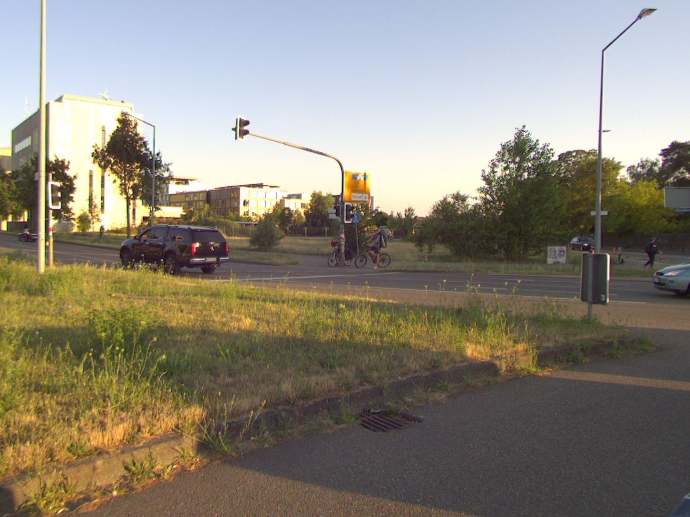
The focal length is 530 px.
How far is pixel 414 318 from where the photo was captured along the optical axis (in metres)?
8.10

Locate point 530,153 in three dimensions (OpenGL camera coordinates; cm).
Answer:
(1089, 608, -3289)

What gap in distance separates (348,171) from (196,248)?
419 inches

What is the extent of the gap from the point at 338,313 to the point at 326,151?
18.1 metres

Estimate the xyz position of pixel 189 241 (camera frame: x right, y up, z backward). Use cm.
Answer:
(-544, 56, -1799)

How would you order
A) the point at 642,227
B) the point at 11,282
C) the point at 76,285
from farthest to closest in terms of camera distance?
the point at 642,227 → the point at 11,282 → the point at 76,285

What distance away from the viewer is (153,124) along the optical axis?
3950cm

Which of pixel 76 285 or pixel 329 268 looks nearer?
pixel 76 285

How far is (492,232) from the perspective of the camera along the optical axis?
31897 mm

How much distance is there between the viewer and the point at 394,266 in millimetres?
24802

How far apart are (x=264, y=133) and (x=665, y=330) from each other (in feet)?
55.9

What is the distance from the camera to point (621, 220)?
233 feet

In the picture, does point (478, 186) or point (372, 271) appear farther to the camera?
point (478, 186)

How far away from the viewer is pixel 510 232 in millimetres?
32802

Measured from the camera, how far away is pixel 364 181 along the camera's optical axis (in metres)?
26.9

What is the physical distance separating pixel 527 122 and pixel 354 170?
473 inches

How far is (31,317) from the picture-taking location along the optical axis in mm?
6919

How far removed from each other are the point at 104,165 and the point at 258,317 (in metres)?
38.0

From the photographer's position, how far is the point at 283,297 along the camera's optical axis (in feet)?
32.2

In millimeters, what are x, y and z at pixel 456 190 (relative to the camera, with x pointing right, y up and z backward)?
(6596, 3971, -32819)

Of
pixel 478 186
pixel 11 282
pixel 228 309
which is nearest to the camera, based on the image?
pixel 228 309

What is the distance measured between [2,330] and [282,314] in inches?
151
